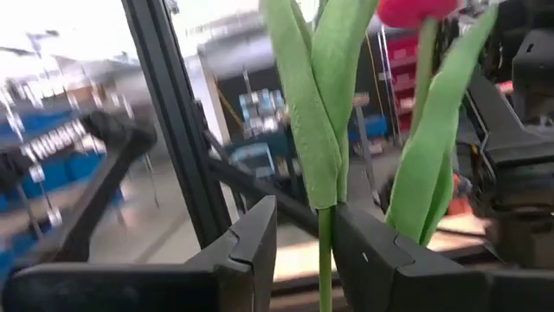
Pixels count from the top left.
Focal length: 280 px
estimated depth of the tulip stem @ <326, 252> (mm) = 101
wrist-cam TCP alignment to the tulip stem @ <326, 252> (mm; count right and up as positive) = +7, -12
